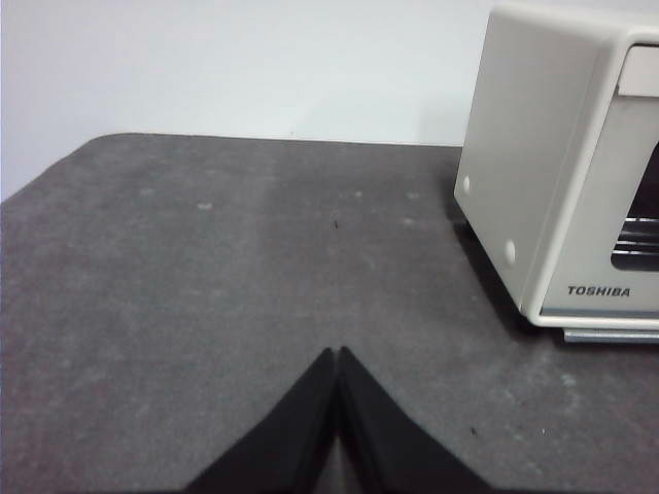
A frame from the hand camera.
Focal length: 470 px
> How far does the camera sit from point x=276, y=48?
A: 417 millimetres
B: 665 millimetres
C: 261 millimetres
B
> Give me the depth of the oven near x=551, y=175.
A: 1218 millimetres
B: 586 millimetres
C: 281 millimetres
C
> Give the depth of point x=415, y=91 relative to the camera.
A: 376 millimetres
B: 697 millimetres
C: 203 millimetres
B
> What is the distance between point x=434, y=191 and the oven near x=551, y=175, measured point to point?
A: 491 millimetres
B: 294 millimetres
B
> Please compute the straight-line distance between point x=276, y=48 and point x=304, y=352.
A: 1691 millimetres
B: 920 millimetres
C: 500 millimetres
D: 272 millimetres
C
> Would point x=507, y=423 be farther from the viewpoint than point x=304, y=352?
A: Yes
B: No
B
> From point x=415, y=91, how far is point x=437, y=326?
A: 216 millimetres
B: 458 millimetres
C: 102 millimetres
B
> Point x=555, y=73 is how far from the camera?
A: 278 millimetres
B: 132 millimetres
A
